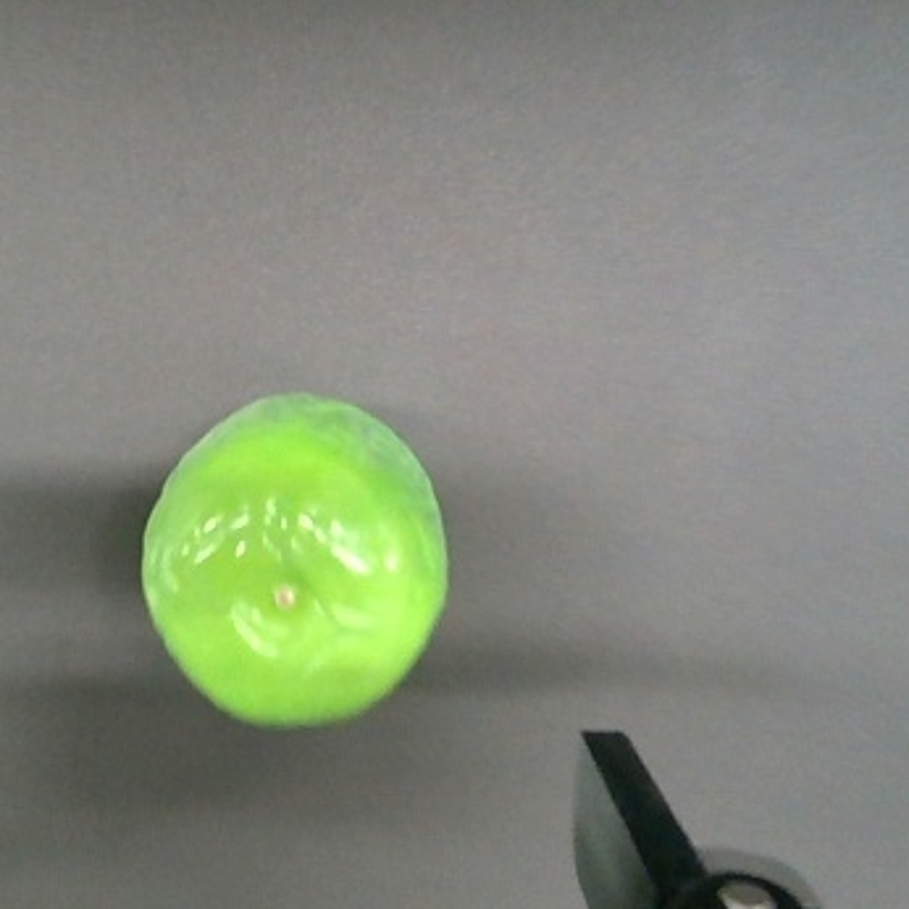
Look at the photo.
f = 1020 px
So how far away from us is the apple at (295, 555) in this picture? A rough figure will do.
It's roughly 21 cm from the lens.
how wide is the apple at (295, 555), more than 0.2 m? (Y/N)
N.
